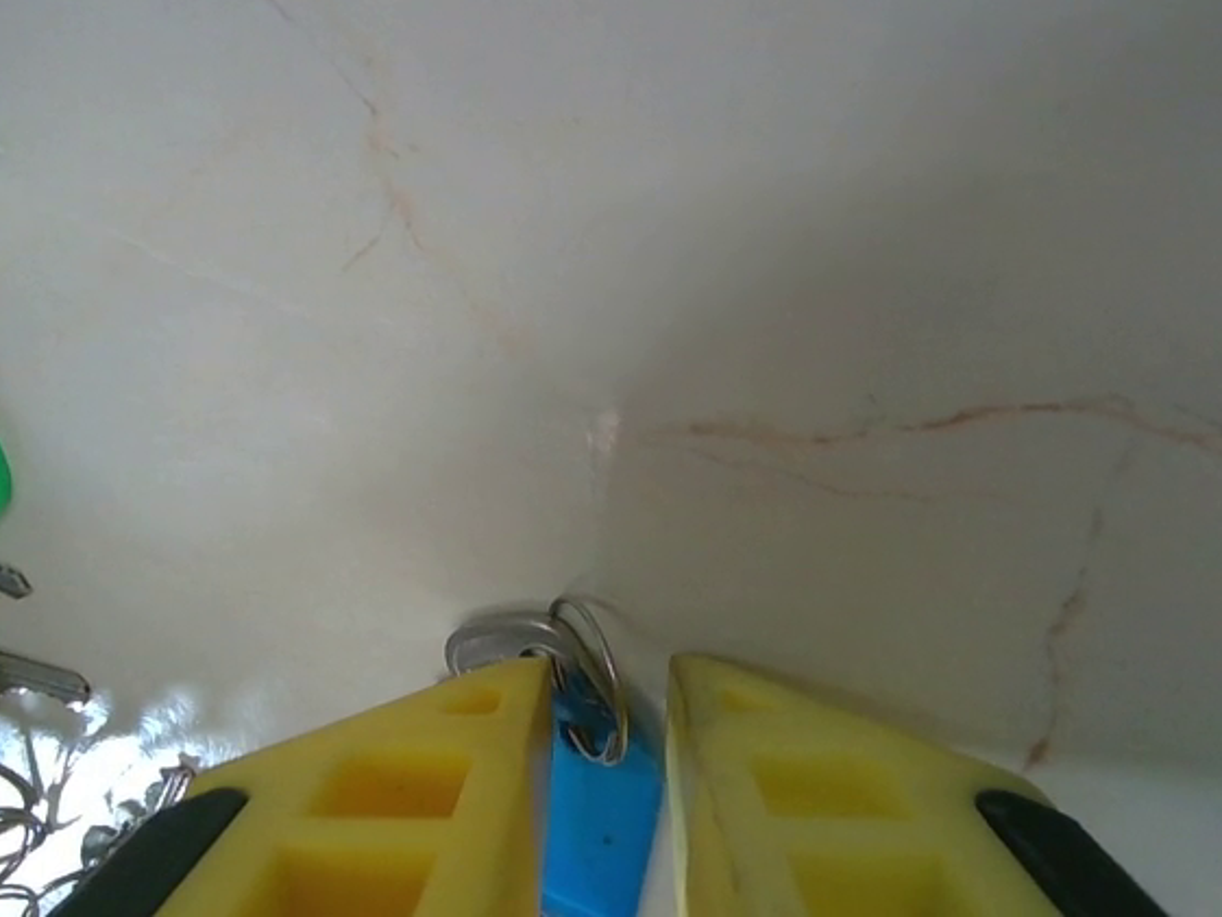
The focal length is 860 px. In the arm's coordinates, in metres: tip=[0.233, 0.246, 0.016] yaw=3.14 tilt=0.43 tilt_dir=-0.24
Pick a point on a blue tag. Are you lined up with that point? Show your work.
Blue tag: at (606, 809)
Where the gripper would land: (622, 683)
Error right in the picture ~ -0.001 m
Error up in the picture ~ -0.018 m
Picture right, in the arm's axes = (cos(yaw), sin(yaw)) = (cos(3.14), sin(3.14)) = (-1.000, 0.002)
Picture up, in the arm's axes = (-sin(yaw), cos(yaw)) = (-0.002, -1.000)
Move = error right * picture right + error up * picture up = -0.001 * (-1.000, 0.002) + (-0.018) * (-0.002, -1.000) = (0.001, 0.018) m
Target = tip + move = (0.233, 0.246) + (0.001, 0.018) = (0.234, 0.264) m
Distance to move = sqrt(0.001**2 + 0.018**2) = 0.018 m
Lined up (within 0.02 m)? 0.018 < 0.02, so yes
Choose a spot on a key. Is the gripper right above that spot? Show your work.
Key: at (1, 578)
Where the gripper would land: (622, 683)
Error right in the picture ~ -0.120 m
Error up in the picture ~ -0.019 m (measured in the arm's xy plane; from this camera angle, the point appears above the landing spot)
Picture right, in the arm's axes = (cos(yaw), sin(yaw)) = (cos(3.14), sin(3.14)) = (-1.000, 0.002)
Picture up, in the arm's axes = (-sin(yaw), cos(yaw)) = (-0.002, -1.000)
Move = error right * picture right + error up * picture up = -0.120 * (-1.000, 0.002) + (-0.019) * (-0.002, -1.000) = (0.120, 0.019) m
Target = tip + move = (0.233, 0.246) + (0.120, 0.019) = (0.353, 0.265) m
Distance to move = sqrt(0.120**2 + 0.019**2) = 0.121 m
Lined up (within 0.02 m)? 0.121 >= 0.02, so no
